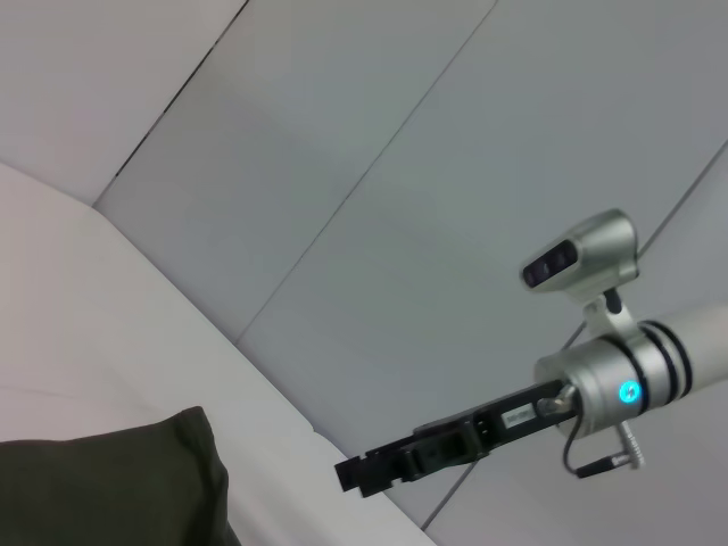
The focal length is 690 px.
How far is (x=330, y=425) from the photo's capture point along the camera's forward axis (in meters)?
0.946

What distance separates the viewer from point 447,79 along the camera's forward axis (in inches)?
39.43

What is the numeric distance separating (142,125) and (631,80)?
756 millimetres

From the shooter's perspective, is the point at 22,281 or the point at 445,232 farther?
the point at 445,232

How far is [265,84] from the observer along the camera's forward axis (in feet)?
3.663

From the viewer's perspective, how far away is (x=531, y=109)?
0.945m

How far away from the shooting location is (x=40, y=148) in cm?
105.3

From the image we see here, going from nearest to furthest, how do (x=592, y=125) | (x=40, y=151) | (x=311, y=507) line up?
(x=311, y=507), (x=592, y=125), (x=40, y=151)

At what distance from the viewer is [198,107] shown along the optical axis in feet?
3.787

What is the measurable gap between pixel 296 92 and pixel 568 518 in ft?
2.368

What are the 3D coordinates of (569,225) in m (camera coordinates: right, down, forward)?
(0.274, -0.067, 0.895)

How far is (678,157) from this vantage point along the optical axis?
0.864 meters

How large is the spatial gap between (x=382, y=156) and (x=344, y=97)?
0.122 m

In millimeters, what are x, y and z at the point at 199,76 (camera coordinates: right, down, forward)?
(-262, -337, 1165)

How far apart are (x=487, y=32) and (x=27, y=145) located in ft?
2.265

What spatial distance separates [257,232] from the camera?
1.065 metres

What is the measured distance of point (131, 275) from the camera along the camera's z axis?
3.192 feet

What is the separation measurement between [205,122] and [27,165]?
0.276m

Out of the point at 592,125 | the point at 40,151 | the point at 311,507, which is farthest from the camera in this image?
the point at 40,151

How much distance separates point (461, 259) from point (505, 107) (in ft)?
0.727

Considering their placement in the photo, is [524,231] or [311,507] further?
[524,231]

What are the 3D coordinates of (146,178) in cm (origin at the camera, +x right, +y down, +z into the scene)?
(-35.1, -16.7, 116.2)

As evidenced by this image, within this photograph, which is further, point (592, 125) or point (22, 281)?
point (592, 125)
